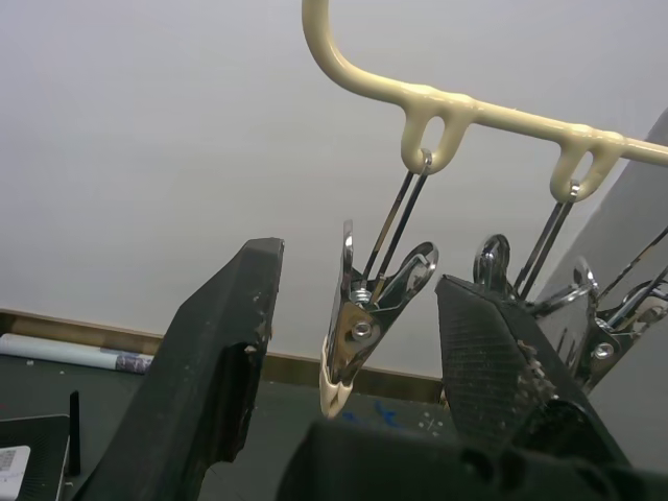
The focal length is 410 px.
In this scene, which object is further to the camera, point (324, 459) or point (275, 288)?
point (275, 288)

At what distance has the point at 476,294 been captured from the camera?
8.6 cm

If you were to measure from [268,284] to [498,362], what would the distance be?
44 mm

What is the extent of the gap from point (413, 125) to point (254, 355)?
5.34 inches

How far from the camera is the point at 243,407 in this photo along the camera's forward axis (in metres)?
0.068

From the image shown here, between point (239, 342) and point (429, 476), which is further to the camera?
point (239, 342)

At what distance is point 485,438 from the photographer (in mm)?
72

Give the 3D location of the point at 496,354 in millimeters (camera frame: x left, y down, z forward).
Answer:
(-30, 19, 74)

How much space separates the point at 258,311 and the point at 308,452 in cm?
2.9

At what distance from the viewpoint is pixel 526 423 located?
0.064m

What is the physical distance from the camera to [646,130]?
0.728 metres

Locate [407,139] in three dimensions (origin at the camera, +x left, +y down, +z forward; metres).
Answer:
(-0.033, -0.049, 0.181)

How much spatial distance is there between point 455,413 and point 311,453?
5.2 cm

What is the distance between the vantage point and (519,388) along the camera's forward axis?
0.222 feet

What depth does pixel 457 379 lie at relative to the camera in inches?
3.42

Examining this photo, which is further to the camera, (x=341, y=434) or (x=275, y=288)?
(x=275, y=288)

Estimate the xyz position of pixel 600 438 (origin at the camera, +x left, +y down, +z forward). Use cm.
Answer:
(-4.0, 2.8, 5.9)

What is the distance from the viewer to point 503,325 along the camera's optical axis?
74 millimetres

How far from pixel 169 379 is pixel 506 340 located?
0.184 feet

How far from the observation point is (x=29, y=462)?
26.41 inches
